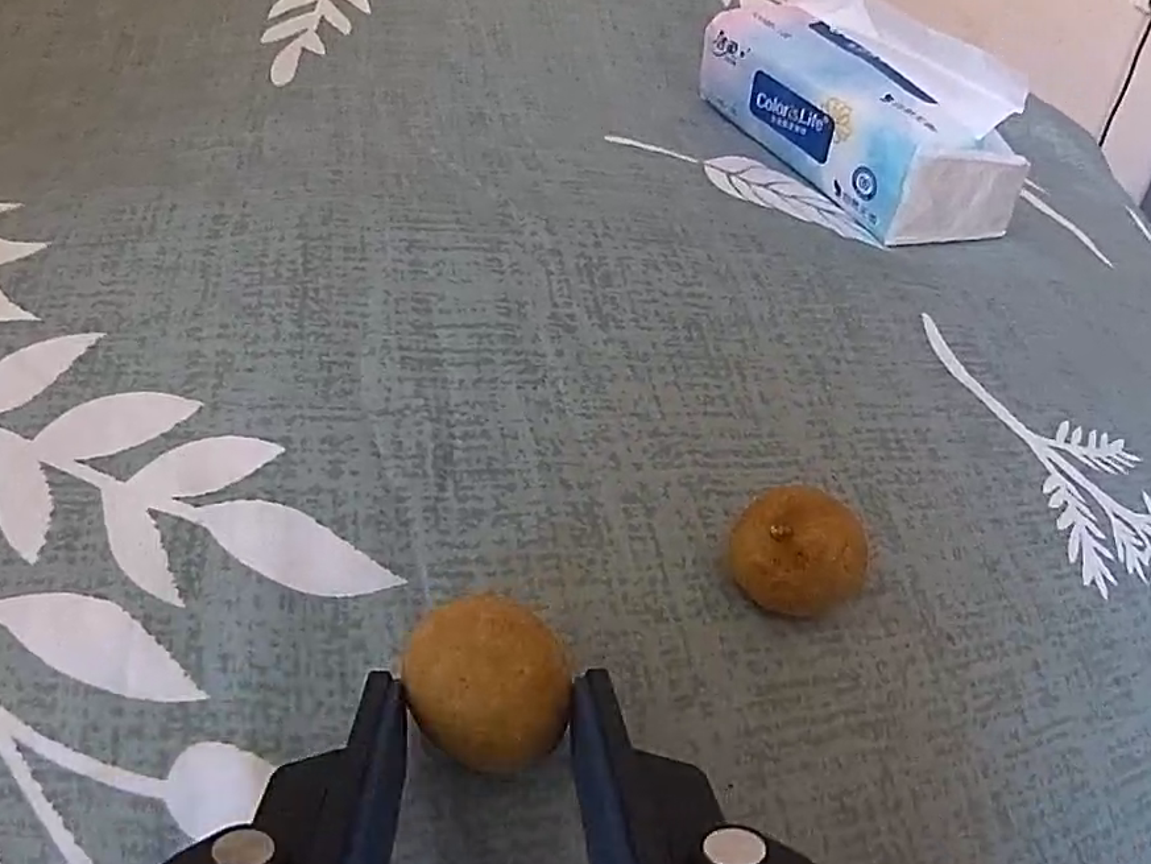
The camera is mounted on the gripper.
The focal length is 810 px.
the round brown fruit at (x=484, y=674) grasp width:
3 cm
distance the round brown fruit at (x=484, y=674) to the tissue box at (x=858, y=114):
25 cm
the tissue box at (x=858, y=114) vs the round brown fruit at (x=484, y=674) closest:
the round brown fruit
